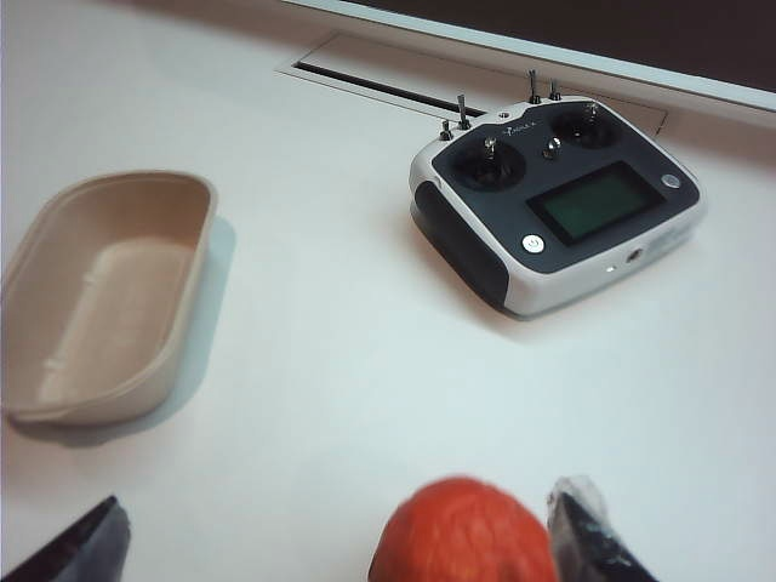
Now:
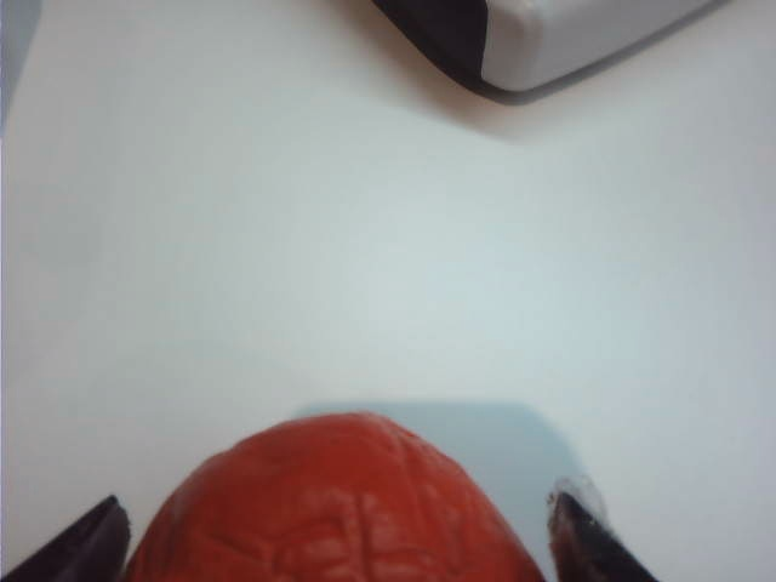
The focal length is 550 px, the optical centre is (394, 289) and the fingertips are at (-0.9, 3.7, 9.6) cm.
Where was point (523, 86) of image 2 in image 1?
[528, 312]
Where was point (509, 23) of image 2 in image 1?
[520, 285]
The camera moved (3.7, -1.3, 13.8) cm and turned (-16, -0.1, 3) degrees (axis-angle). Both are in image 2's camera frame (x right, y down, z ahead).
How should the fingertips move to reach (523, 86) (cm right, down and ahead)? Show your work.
Match in image 1: (528, 312)
Lens distortion: small
With the camera's turn undone = (528, 312) rotated by (16, 0.1, -3) degrees = (530, 149)
Parallax in y = 149 − 86 = 63 px
Pixels from centre = 149 − 289 = -140 px
Depth = (focal length × move down − pixels from centre × move ahead) ÷ parallax = (550 × (-1.3) − (-140) × 13.8) ÷ 63 = (-715 − (-1932)) ÷ 63 = 1217 ÷ 63 = 19.3 cm
Right of the camera = (x − centre x) × depth ÷ focal length = (523 − 394) × 19.3 ÷ 550 = 4.5 cm
Down from the camera = (y − centre y) × depth ÷ focal length = (86 − 289) × 19.3 ÷ 550 = -7.1 cm
From the fingertips = (right, down, depth) − fingertips = (4.5, -7.1, 19.3) − (-0.9, 3.7, 9.6) = (5.4, -10.8, 9.7) cm
Between the fingers? no
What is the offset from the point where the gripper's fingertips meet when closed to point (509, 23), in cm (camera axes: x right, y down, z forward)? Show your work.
Match in image 1: (520, 285)
Lens distortion: small
With the camera's turn undone = (520, 285) rotated by (16, 0.1, -3) degrees = (522, 120)
Parallax in y = 120 − 23 = 97 px
Pixels from centre = 120 − 289 = -169 px
Depth = (focal length × move down − pixels from centre × move ahead) ÷ parallax = (550 × (-1.3) − (-169) × 13.8) ÷ 97 = (-715 − (-2332.2)) ÷ 97 = 1617.2 ÷ 97 = 16.7 cm
Right of the camera = (x − centre x) × depth ÷ focal length = (509 − 394) × 16.7 ÷ 550 = 3.5 cm
Down from the camera = (y − centre y) × depth ÷ focal length = (23 − 289) × 16.7 ÷ 550 = -8.1 cm
From the fingertips = (right, down, depth) − fingertips = (3.5, -8.1, 16.7) − (-0.9, 3.7, 9.6) = (4.4, -11.8, 7.1) cm
Between the fingers? no
